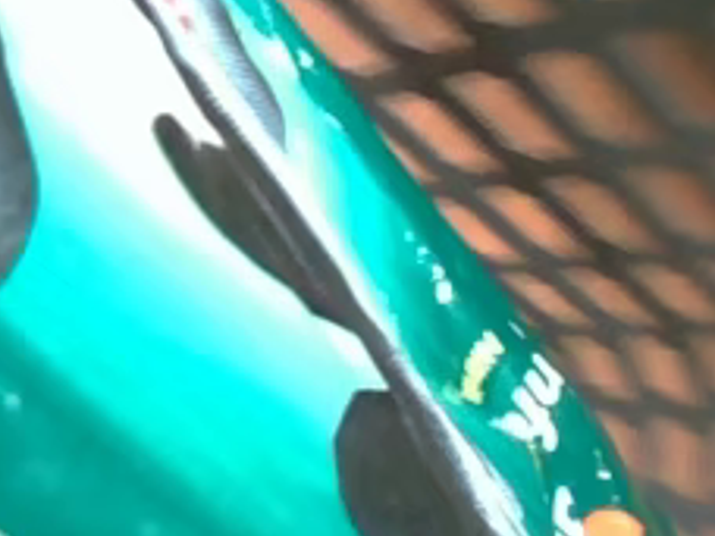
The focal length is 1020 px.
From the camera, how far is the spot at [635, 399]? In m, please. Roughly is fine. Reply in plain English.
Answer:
The z-distance from the camera to the spot at [635, 399] is 0.29 meters.
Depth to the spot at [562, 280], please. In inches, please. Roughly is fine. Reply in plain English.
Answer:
Relative to the camera, the spot at [562, 280] sits at a depth of 10 inches.
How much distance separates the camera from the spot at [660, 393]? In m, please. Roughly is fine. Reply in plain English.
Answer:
The z-distance from the camera to the spot at [660, 393] is 0.29 meters.
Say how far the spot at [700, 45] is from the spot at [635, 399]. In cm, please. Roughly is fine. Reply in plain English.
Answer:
Going straight from the spot at [700, 45] to the spot at [635, 399] covers 14 centimeters.
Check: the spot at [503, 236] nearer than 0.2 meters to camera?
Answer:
no
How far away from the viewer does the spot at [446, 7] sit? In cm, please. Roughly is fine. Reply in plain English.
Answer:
From the lens, the spot at [446, 7] is about 20 centimeters away.
